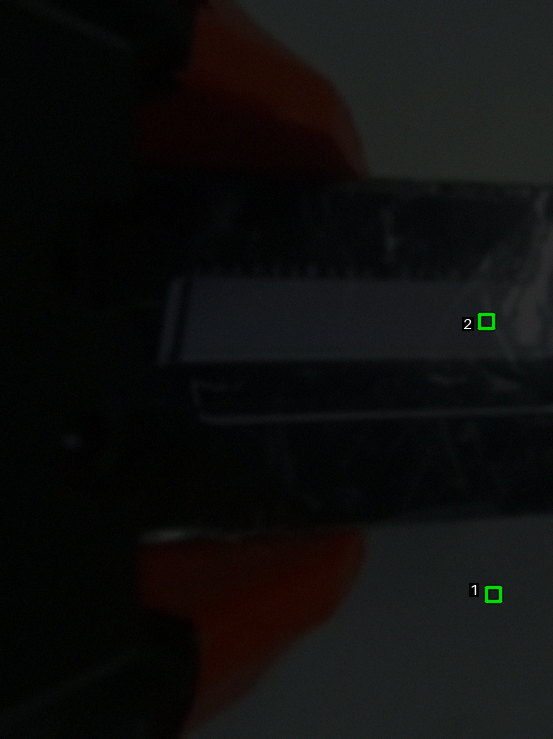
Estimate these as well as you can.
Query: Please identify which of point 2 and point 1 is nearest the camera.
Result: point 2
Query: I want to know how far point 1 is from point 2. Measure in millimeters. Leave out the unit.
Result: 83
